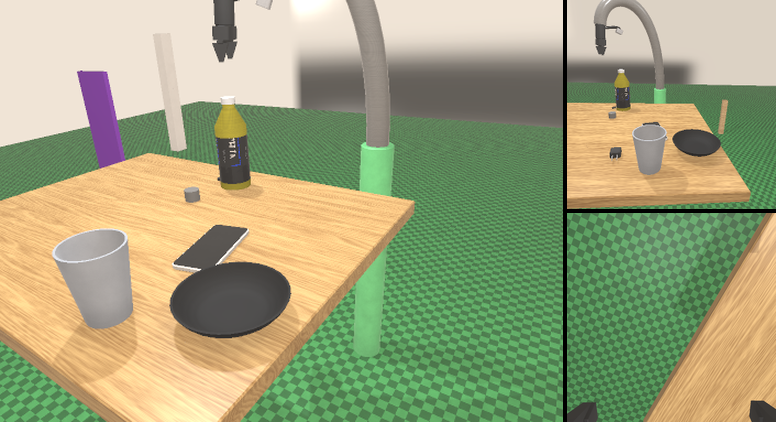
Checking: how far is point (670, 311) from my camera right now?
1151 millimetres
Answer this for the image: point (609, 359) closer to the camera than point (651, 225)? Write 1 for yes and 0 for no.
0
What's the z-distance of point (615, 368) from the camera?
1267 millimetres
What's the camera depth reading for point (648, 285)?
1105 millimetres
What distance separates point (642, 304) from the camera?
1139 millimetres
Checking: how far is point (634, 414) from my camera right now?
1374 millimetres
